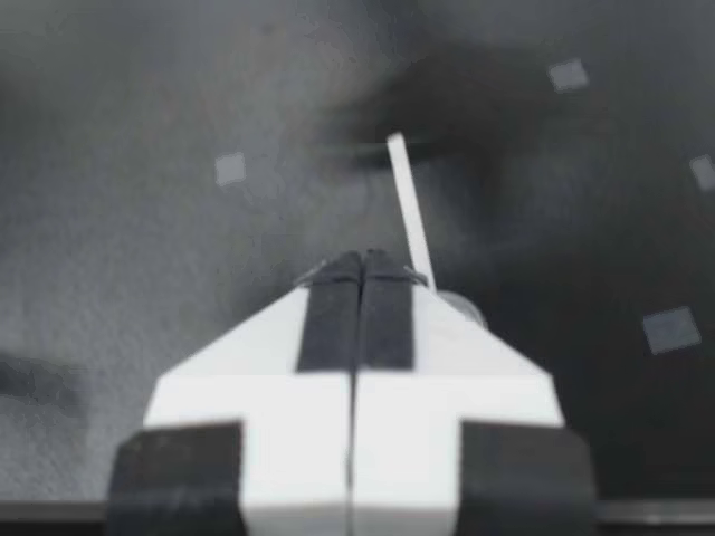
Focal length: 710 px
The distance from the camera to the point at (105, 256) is 45.0 centimetres.
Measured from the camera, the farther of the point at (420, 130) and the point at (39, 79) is the point at (39, 79).
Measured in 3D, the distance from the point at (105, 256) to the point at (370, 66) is 21.0 centimetres.
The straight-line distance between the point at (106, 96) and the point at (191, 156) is 10.1 centimetres.
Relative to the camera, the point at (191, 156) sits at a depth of 47.0 centimetres.
